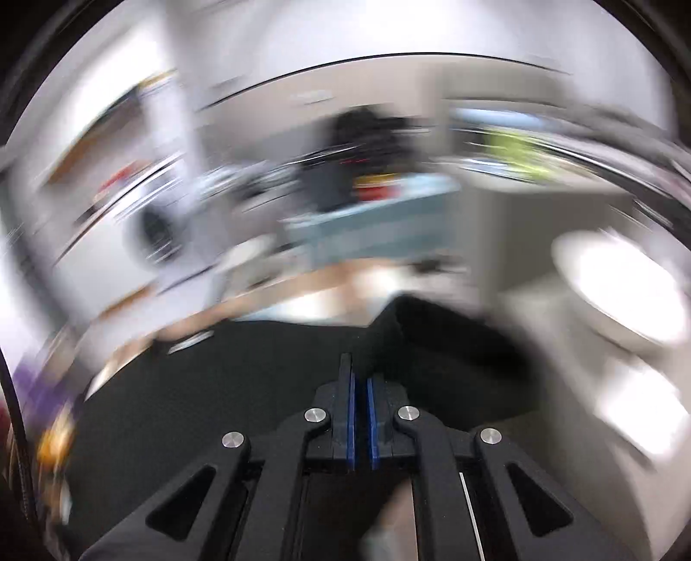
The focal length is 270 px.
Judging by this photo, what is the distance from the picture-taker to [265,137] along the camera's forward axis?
203.1 cm

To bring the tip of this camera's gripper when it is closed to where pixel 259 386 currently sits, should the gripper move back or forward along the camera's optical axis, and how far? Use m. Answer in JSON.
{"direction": "forward", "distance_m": 0.147}

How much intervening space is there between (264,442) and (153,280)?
8.339 feet

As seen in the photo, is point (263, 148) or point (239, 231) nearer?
point (239, 231)

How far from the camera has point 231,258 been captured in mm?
1386

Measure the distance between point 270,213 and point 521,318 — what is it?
1675 millimetres

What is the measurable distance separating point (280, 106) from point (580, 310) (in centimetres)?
266.3

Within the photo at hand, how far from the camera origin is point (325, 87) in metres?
1.928

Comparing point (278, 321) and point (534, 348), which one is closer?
point (534, 348)

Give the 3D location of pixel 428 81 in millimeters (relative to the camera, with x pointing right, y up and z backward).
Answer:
(764, 2304, -2045)

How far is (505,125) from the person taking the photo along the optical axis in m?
2.009

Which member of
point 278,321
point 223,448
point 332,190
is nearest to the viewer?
point 223,448

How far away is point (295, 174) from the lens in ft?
3.091

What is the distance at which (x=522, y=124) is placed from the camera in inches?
80.07

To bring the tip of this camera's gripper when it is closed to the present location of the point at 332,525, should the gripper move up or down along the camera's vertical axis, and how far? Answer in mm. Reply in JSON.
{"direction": "down", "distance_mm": 141}

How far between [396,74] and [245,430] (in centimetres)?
303.7

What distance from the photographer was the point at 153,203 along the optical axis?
4.864ft

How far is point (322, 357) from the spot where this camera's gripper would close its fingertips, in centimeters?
17.2

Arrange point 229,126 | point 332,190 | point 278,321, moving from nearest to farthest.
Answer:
point 278,321 < point 332,190 < point 229,126

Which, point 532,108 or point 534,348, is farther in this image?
point 532,108

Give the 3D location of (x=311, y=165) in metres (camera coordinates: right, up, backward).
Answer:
(-0.168, 0.489, -0.886)

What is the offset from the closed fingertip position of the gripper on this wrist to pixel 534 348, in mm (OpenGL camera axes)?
(166, -12, -77)

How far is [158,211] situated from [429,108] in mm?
2770

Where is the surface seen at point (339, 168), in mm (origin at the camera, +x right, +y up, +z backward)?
(-64, 477, -895)

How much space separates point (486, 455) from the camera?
2.30 inches

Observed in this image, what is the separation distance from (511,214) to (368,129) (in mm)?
1382

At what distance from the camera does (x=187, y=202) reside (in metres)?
1.565
